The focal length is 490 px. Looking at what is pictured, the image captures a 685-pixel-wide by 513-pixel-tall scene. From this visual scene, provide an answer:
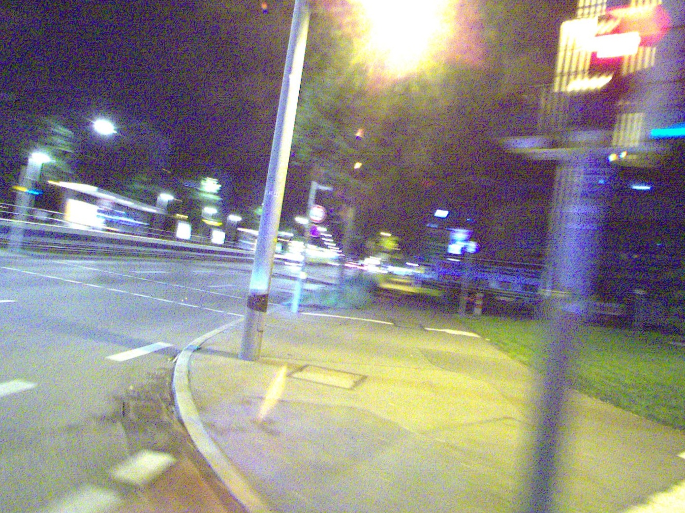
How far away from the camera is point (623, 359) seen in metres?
10.5

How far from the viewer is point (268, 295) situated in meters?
6.98

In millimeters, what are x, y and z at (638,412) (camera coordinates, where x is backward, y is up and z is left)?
(-6810, -2039, -3999)

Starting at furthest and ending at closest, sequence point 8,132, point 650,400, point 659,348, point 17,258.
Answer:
1. point 8,132
2. point 17,258
3. point 659,348
4. point 650,400

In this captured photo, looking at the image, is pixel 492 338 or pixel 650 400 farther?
pixel 492 338

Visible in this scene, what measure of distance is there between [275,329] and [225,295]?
6.97 m

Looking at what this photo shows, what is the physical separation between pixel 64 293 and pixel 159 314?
2.41 m

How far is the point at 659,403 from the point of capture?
724cm

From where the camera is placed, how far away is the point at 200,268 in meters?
28.1

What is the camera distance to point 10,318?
742 centimetres

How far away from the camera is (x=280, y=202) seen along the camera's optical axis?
6.95 meters

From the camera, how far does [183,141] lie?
73250 mm

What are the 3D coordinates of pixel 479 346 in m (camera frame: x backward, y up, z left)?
(-11.55, -2.03, -3.18)

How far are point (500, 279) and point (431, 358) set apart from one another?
25.1 m

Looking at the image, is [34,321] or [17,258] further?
[17,258]

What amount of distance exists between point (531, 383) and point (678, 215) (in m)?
48.3

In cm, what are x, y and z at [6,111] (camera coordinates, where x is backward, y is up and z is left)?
(-3851, 1149, 2766)

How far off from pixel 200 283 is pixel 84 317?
10600mm

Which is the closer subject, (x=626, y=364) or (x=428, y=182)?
(x=626, y=364)

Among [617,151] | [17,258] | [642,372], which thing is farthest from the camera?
[17,258]

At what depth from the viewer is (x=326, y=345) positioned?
8.84 meters

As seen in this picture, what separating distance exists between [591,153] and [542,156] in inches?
10.3

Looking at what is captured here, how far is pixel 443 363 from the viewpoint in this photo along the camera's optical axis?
851 centimetres
